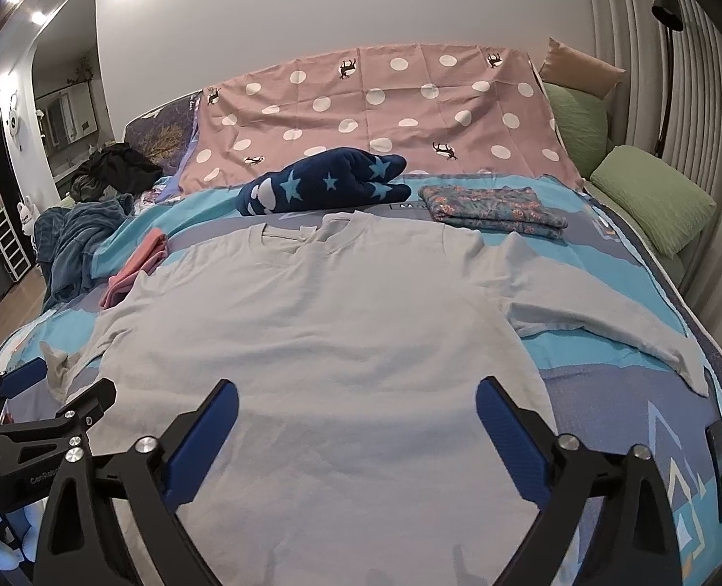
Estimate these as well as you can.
<question>Give me the depth of the bed located at x=607, y=365. Give it in centimetres.</question>
<answer>~20.5 centimetres.</answer>
<question>Estimate the camera's range to the folded floral garment located at x=490, y=209. Give it in centimetres.</question>
<answer>~39.2 centimetres.</answer>
<question>How far does the camera sit from the star-patterned blanket located at x=324, y=185? Give it in centimetres.</question>
<answer>~45.3 centimetres.</answer>
<question>In this picture, how far from the camera is pixel x=337, y=488? Give it in centimetres.</question>
<answer>~15.6 centimetres.</answer>
<question>Give the depth of pixel x=167, y=98 relative to the camera. Give it in centimetres.</question>
<answer>~105.0 centimetres.</answer>
<question>nearer the camera? pixel x=388, y=56 or pixel x=251, y=229</question>
<answer>Pixel x=251, y=229.</answer>
<question>Measure the star-patterned blanket located at x=324, y=185 to the folded floral garment located at x=490, y=209, straight line. Give it in centimetres.</question>
<answer>~25.7 centimetres.</answer>
